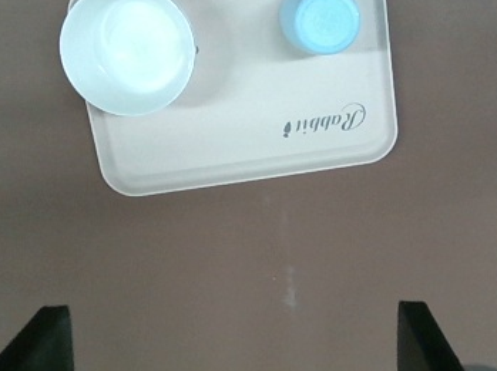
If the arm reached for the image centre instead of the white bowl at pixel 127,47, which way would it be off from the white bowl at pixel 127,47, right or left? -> Right
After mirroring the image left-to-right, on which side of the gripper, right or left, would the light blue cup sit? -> Left
